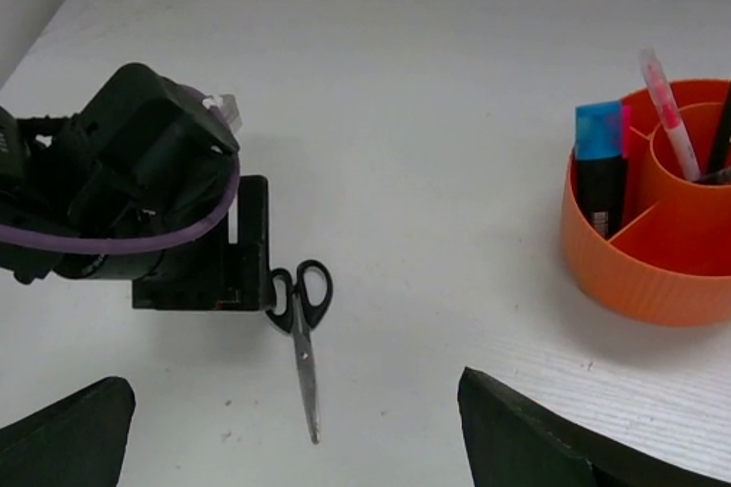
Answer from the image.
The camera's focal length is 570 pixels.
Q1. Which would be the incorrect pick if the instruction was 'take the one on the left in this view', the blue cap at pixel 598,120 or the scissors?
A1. The blue cap

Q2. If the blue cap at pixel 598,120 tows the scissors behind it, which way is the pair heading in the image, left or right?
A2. Right

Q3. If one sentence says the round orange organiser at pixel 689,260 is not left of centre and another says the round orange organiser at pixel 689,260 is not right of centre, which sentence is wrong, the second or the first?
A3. The second

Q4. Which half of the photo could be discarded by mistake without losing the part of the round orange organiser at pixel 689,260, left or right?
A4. Left

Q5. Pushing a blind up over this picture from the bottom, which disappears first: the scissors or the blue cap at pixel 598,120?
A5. The scissors

